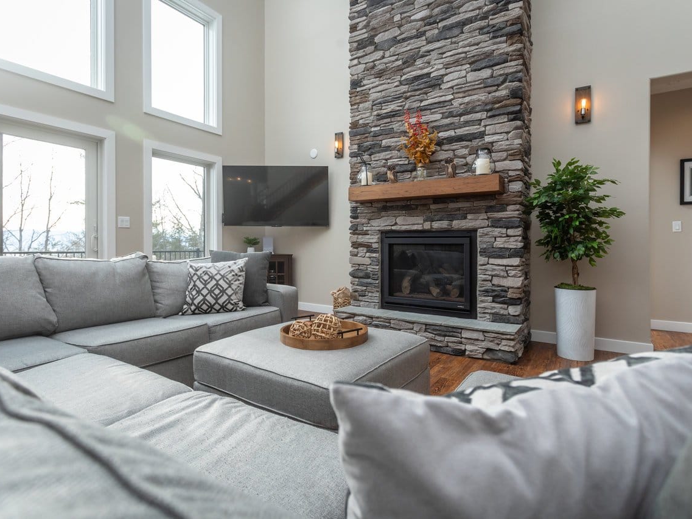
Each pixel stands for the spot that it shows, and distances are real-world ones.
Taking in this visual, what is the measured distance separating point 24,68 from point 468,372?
166 inches

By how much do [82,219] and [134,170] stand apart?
671 mm

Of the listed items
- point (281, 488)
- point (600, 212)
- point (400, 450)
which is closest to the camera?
point (400, 450)

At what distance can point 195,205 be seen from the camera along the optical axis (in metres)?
4.61

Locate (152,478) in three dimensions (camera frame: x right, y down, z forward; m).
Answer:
(-0.15, 0.17, 0.30)

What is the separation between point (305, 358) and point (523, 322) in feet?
7.28

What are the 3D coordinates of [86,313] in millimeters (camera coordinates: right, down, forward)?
(-1498, 314, 2185)

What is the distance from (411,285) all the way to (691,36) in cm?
291

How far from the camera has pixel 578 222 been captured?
267 cm

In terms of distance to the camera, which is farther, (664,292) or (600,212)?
(664,292)

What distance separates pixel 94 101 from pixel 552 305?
15.1ft

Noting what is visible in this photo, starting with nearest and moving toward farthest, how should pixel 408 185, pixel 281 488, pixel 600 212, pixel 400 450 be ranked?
pixel 400 450 → pixel 281 488 → pixel 600 212 → pixel 408 185

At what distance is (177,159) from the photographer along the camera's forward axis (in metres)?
4.35

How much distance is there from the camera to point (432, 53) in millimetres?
3425

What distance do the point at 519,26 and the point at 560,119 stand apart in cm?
86

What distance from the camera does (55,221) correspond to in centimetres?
344

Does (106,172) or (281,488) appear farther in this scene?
(106,172)

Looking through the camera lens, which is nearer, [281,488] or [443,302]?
[281,488]

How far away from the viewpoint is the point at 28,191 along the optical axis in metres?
3.30

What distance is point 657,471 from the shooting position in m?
0.34

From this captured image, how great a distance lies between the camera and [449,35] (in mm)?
3319

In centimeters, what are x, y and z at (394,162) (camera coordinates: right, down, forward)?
(48, -96, 367)

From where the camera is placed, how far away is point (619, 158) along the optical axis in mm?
2999
